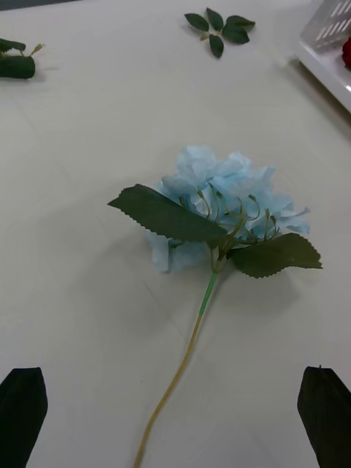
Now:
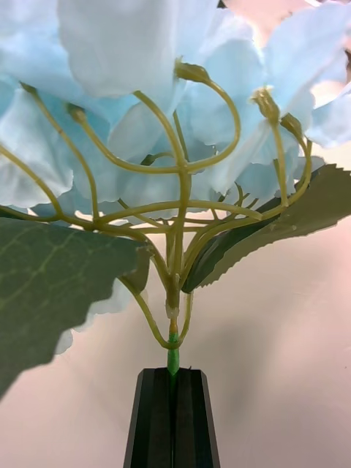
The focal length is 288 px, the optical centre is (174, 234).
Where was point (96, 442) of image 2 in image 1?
[133, 299]
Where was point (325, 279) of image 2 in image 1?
hidden
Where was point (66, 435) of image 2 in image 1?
[116, 291]
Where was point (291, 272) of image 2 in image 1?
hidden
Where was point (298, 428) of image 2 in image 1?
[249, 316]
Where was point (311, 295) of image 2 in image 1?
hidden
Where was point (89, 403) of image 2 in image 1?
[131, 278]
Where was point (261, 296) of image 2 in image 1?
hidden
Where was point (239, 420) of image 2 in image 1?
[216, 305]
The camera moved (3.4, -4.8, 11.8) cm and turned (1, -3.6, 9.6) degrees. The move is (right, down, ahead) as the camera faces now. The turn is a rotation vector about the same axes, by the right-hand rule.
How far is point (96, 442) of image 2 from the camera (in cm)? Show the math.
Match in image 1: (133, 299)
Lens distortion: too large to triangulate
Estimated depth ≈ 16.4 cm
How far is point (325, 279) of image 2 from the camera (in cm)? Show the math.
Match in image 1: hidden, so can't triangulate
Estimated depth ≈ 23.3 cm
